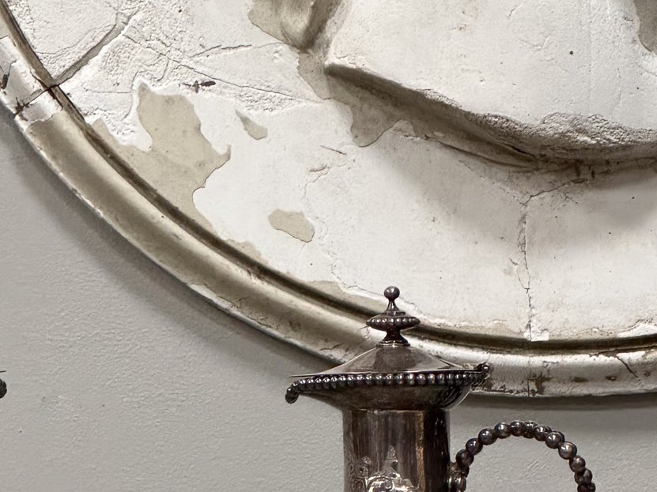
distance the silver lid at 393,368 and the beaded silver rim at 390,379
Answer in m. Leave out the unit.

0.008

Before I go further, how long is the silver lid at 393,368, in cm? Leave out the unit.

6.8

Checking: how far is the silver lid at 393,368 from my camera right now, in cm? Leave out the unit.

89.4

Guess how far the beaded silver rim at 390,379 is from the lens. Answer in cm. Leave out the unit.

88.7

